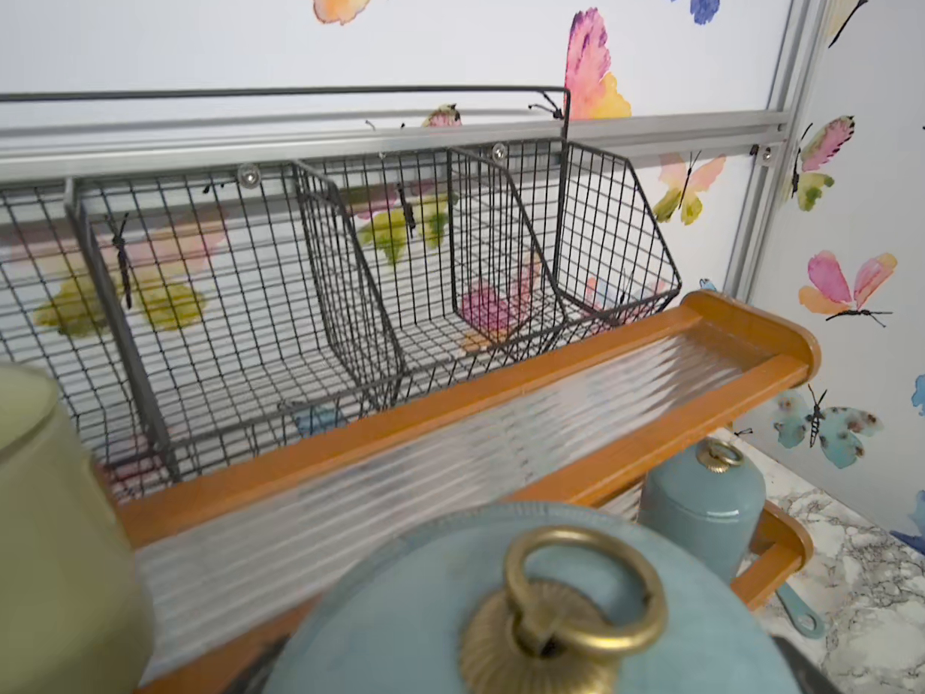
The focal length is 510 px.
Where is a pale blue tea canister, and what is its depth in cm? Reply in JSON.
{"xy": [525, 663], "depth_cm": 6.5}
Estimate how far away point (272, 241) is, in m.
0.356
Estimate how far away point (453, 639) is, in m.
0.069
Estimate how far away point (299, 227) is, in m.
0.359
